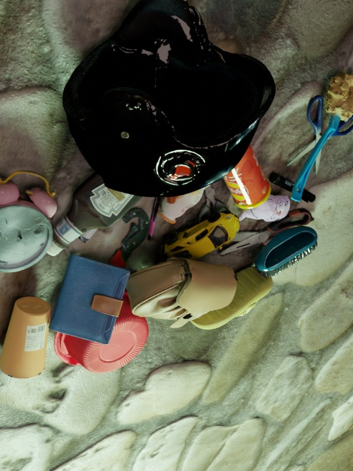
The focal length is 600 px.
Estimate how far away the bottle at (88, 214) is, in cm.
94.3
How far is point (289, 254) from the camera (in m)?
1.169
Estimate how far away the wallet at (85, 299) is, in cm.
100.1
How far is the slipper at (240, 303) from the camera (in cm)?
121.3
